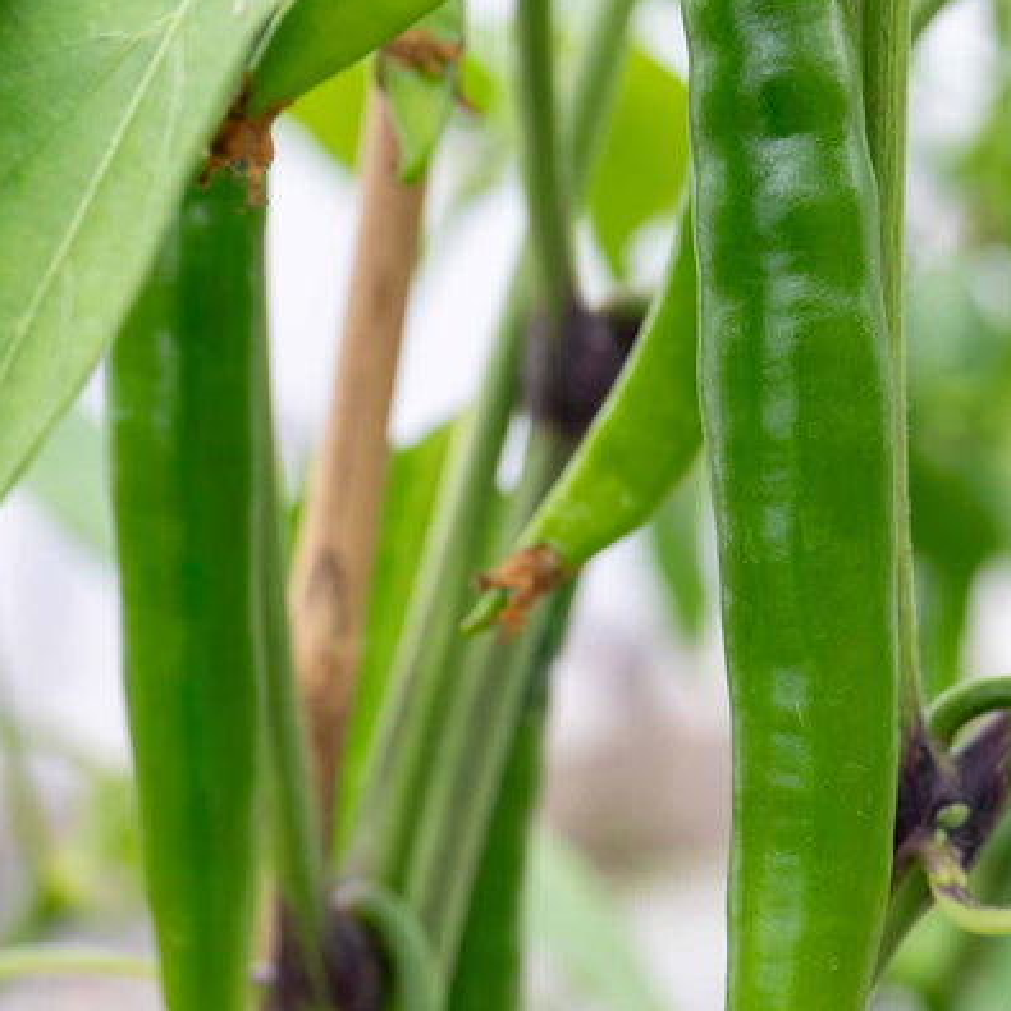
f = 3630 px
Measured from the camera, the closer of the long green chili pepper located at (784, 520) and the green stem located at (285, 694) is the long green chili pepper.
